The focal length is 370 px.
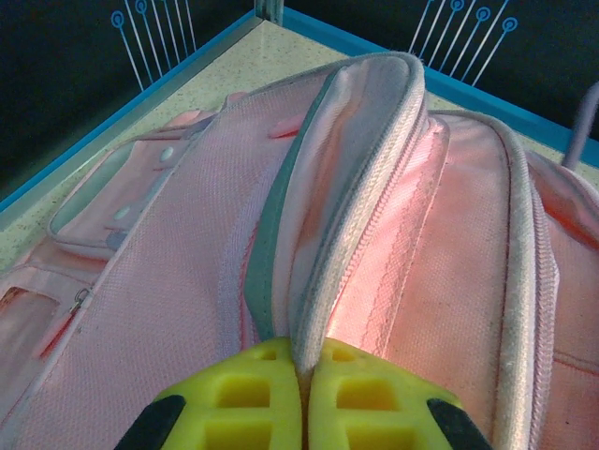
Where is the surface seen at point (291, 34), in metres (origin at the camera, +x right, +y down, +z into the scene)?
(-0.012, -0.299, 0.569)

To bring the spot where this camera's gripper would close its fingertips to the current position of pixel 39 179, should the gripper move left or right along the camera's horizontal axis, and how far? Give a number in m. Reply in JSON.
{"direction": "left", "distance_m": 0.289}

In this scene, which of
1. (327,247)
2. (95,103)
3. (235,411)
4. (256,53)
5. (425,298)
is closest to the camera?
(235,411)

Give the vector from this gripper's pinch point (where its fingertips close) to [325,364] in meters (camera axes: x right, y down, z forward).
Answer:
(0.004, -0.005, -0.018)

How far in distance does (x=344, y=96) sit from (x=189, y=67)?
45.9cm

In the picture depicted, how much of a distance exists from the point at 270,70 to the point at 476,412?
0.511 metres

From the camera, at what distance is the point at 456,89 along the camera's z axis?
549mm

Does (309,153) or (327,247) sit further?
(309,153)

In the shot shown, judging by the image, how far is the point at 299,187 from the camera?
11.3 centimetres

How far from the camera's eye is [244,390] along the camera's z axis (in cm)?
7.1

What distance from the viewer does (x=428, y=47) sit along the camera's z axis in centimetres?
55.2

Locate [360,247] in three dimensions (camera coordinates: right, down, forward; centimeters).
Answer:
(1.5, 0.6, 8.7)

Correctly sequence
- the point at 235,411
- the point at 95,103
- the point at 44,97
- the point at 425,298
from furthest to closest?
the point at 95,103 > the point at 44,97 > the point at 425,298 > the point at 235,411

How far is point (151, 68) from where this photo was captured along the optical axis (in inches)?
19.21

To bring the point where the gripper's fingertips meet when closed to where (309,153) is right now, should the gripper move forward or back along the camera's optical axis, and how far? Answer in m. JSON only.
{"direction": "forward", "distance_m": 0.027}

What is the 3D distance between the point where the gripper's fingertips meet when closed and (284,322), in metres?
0.010

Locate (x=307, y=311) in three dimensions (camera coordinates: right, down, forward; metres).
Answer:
(0.002, 0.019, 0.078)

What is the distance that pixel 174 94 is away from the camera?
0.479 m

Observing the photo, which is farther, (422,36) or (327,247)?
(422,36)

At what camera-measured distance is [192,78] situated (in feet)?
1.630

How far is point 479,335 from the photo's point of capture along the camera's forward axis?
101 millimetres

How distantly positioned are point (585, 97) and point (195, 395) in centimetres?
62.3

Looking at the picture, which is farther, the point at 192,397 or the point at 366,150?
the point at 366,150

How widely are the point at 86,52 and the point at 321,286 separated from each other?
446 millimetres

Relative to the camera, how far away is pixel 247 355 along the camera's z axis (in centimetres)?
7.9
